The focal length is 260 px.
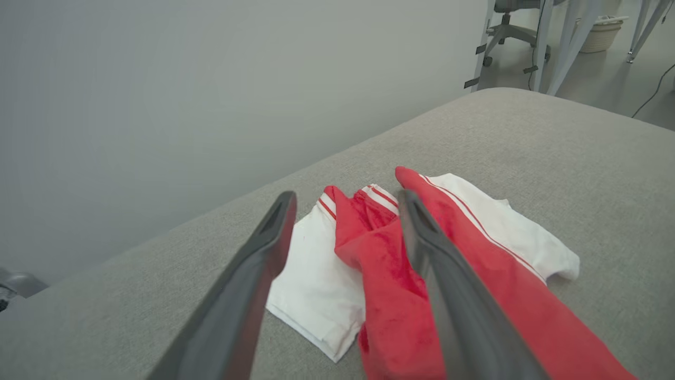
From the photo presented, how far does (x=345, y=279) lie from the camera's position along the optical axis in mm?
213

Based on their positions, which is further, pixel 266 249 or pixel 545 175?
pixel 545 175

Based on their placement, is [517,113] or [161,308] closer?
[161,308]

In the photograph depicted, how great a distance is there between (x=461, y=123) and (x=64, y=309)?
0.536 metres

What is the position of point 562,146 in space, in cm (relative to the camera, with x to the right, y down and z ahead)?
(32.1, -5.0, 35.5)

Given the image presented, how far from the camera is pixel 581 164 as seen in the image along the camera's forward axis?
32.3 centimetres

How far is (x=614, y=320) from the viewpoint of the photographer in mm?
184

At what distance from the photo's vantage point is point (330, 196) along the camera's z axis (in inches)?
11.22

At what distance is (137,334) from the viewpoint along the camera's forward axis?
7.46 inches

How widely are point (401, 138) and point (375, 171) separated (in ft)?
0.330

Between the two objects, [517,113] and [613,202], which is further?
[517,113]

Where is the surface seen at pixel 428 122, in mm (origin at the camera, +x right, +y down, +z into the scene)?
(155, -100, 434)

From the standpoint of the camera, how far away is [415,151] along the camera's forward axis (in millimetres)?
361

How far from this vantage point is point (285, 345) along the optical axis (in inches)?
7.04

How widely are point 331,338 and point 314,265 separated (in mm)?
60

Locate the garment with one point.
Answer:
[379, 253]

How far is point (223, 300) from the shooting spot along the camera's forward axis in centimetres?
6.5

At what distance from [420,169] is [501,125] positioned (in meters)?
0.195
